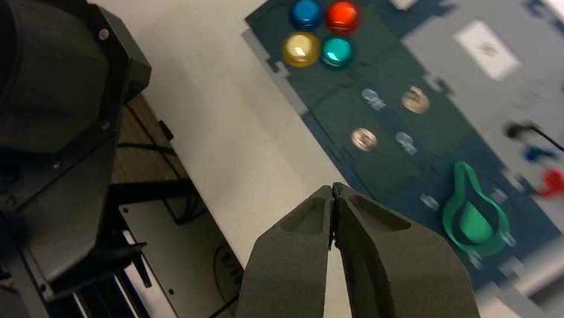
The yellow button near (302, 49) is roughly 3 cm across.
